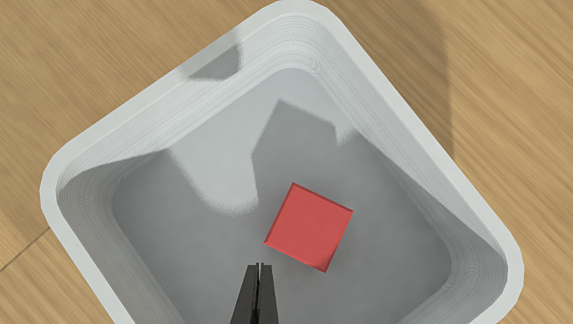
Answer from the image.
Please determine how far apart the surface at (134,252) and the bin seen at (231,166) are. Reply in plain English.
Around 2.6in.
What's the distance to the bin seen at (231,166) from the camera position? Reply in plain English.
10.9in, roughly.
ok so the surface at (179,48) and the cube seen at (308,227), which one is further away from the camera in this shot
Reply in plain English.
The surface at (179,48) lies farther out.
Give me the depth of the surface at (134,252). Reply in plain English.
Roughly 10.5in.
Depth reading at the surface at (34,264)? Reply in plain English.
Roughly 10.7in from the viewpoint.
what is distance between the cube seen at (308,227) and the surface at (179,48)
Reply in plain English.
I get 31.6in.
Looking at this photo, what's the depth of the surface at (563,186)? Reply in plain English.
Looks like 11.1in.
